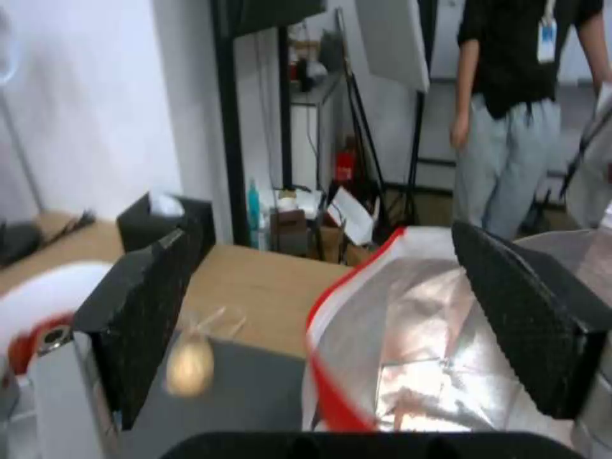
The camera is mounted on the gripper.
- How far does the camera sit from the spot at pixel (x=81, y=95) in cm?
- 79.1 cm
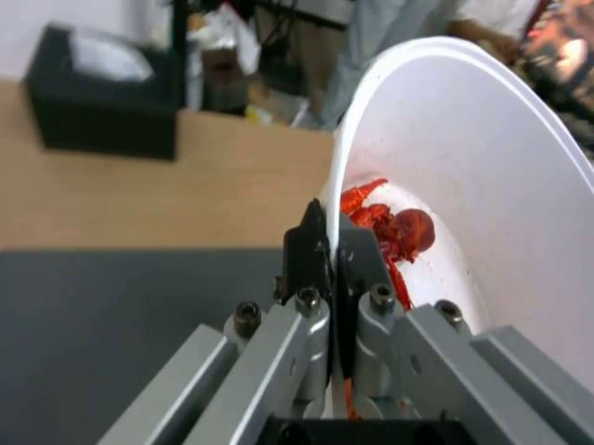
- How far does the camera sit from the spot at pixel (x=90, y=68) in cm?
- 47.0 cm
